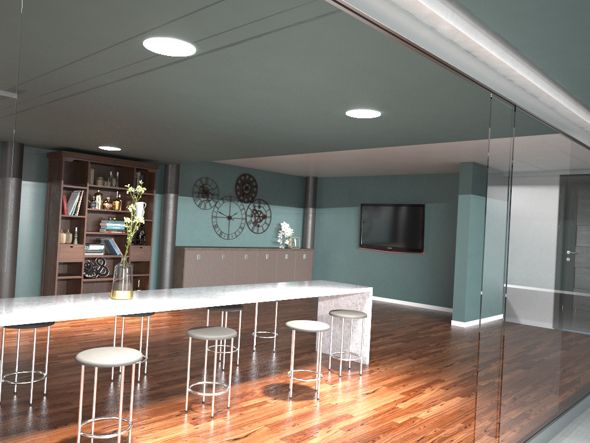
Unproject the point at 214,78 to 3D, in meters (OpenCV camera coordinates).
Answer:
(-0.46, -0.82, 2.93)

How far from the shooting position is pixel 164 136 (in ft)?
16.7

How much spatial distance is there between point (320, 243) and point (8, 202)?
920cm

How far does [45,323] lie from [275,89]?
2078 mm

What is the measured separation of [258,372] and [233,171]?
16.8 ft

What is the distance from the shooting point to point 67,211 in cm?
635

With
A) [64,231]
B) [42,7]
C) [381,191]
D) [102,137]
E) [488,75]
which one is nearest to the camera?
[42,7]

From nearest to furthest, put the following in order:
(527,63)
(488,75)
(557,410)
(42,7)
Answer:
(42,7) < (488,75) < (527,63) < (557,410)

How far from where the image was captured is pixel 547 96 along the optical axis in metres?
2.69

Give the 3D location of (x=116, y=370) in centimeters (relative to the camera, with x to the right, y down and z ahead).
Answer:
(-142, 118, 404)

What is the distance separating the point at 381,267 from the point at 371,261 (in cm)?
24

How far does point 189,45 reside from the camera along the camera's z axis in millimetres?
2403

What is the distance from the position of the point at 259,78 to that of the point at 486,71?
122cm

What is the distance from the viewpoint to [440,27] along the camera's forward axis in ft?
6.20

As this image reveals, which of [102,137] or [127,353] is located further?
[102,137]

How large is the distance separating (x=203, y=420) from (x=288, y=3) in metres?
2.42

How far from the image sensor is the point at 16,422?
9.64ft

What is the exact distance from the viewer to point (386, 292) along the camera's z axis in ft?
29.3

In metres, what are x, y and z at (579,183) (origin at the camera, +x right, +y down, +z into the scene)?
(1.93, -0.26, 3.47)

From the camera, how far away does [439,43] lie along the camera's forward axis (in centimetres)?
194

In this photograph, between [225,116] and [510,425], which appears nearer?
[510,425]

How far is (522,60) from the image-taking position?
7.78 feet

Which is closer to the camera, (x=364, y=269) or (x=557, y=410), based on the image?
(x=557, y=410)
